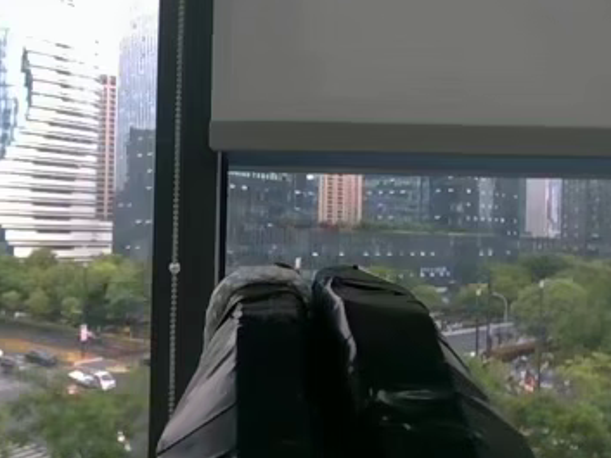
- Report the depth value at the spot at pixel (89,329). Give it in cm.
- Approx. 78.7cm.
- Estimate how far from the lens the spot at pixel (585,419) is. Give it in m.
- Approx. 0.808m.
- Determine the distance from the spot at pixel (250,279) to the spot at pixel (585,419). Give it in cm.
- Approx. 81.7cm.
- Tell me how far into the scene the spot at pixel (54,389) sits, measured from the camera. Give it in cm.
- Approx. 79.3cm.
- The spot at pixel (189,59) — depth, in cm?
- Approx. 70.0cm.
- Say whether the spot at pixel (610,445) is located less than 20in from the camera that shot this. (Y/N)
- N.
